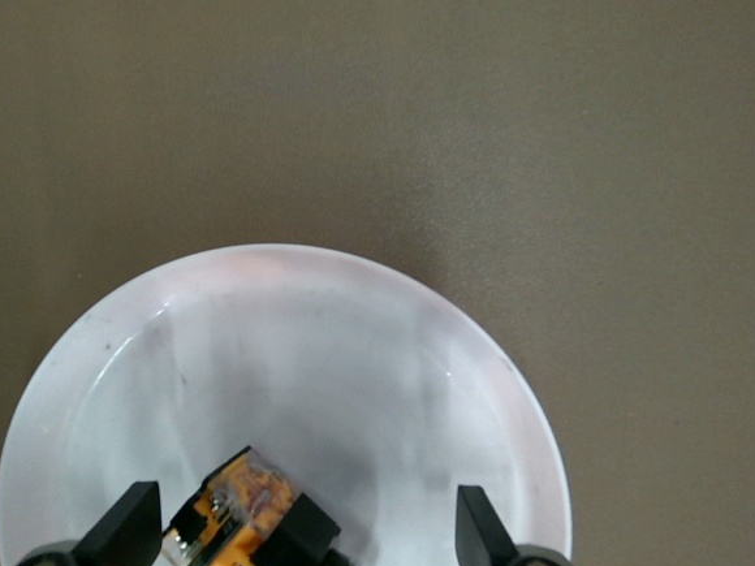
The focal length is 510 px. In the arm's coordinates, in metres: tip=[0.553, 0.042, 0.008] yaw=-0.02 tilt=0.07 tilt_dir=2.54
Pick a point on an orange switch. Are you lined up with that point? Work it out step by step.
Orange switch: pixel (251, 528)
Going straight down, the gripper lands at: (313, 497)
Gap right in the picture ≈ -0.015 m
Gap up in the picture ≈ 0.001 m
Picture right, in the arm's axes = (cos(yaw), sin(yaw)) = (cos(-0.02), sin(-0.02)) = (1.000, -0.020)
Picture up, in the arm's axes = (-sin(yaw), cos(yaw)) = (0.020, 1.000)
Move = gap right · picture right + gap up · picture up = -0.015 · (1.000, -0.020) + 0.001 · (0.020, 1.000) = (-0.015, 0.001) m
Target = tip + move = (0.553, 0.042) + (-0.015, 0.001) = (0.538, 0.043) m
Length of the move = √((-0.015)² + 0.001²) = 0.015 m
Lined up (within 0.02 m)? 0.015 < 0.02, so yes
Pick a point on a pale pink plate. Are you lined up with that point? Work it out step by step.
Pale pink plate: pixel (316, 340)
Going straight down, the gripper lands at: (313, 497)
Gap right in the picture ≈ 0.001 m
Gap up in the picture ≈ 0.051 m
Picture right, in the arm's axes = (cos(yaw), sin(yaw)) = (cos(-0.02), sin(-0.02)) = (1.000, -0.020)
Picture up, in the arm's axes = (-sin(yaw), cos(yaw)) = (0.020, 1.000)
Move = gap right · picture right + gap up · picture up = 0.001 · (1.000, -0.020) + 0.051 · (0.020, 1.000) = (0.002, 0.051) m
Target = tip + move = (0.553, 0.042) + (0.002, 0.051) = (0.555, 0.093) m
Length of the move = √(0.002² + 0.051²) = 0.051 m
Lined up (within 0.02 m)? 0.051 ≥ 0.02, so no
